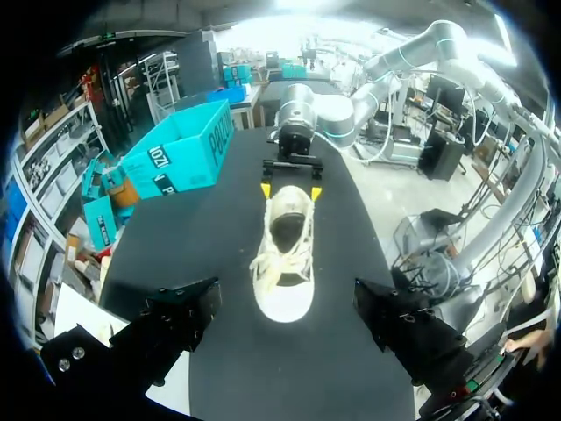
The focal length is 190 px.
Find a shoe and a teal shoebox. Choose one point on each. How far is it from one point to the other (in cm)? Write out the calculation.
Shoe: pixel (281, 267), depth ≈ 24.9 cm
Teal shoebox: pixel (180, 155), depth ≈ 39.4 cm
Difference in the image plane ≈ 34.4 cm
Depth difference = 39.4 - 24.9 = 14.5 cm
Straight-line distance = √(difference in the image plane² + depth difference²) = √(34.4² + 14.5²) = 37.3 cm
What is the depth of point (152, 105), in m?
2.487
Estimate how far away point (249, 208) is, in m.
0.428
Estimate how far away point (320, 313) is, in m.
0.270
